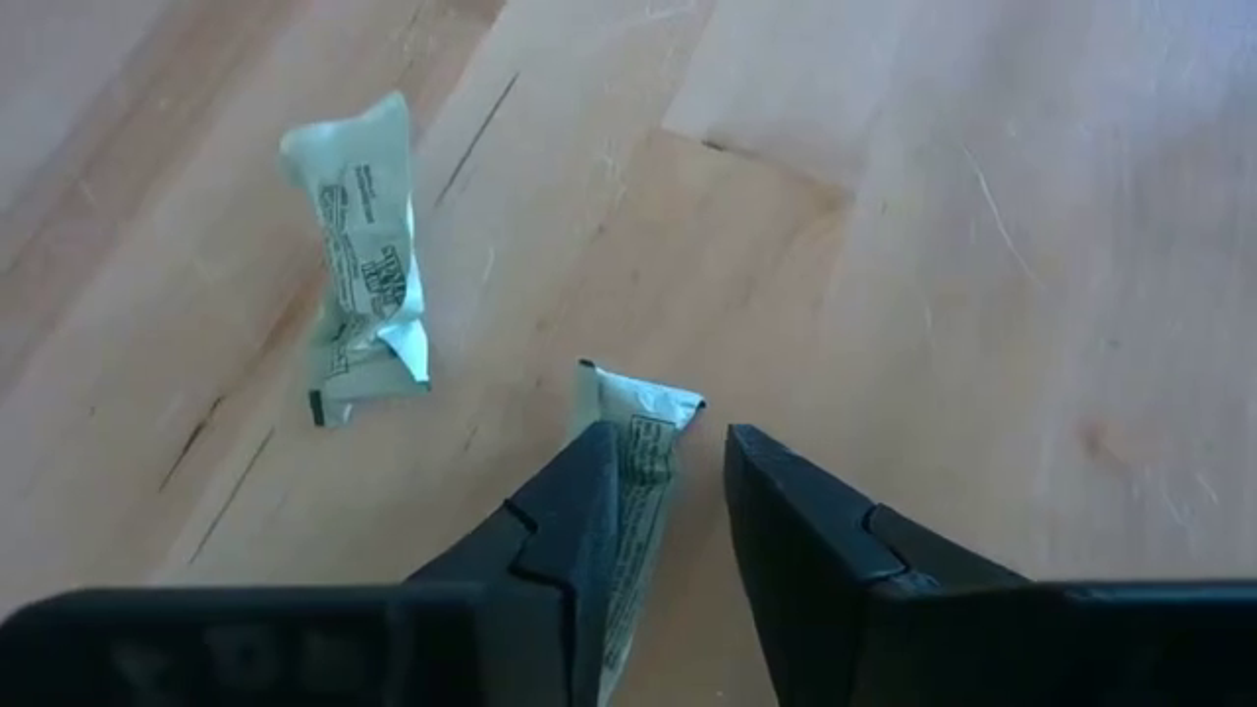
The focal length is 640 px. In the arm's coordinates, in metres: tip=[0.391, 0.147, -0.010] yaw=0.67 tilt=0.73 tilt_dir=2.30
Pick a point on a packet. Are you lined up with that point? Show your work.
Packet: pixel (633, 425)
Going straight down, the gripper lands at: (689, 459)
Error right in the picture ≈ -0.008 m
Error up in the picture ≈ 0.004 m
Picture right, in the arm's axes = (cos(yaw), sin(yaw)) = (cos(0.67), sin(0.67)) = (0.784, 0.621)
Picture up, in the arm's axes = (-sin(yaw), cos(yaw)) = (-0.621, 0.784)
Move = error right · picture right + error up · picture up = -0.008 · (0.784, 0.621) + 0.004 · (-0.621, 0.784) = (-0.009, -0.002) m
Goal = tip + move = (0.391, 0.147) + (-0.009, -0.002) = (0.382, 0.145) m
Length of the move = √((-0.009)² + (-0.002)²) = 0.009 m
Lined up (within 0.02 m)? 0.009 < 0.02, so yes
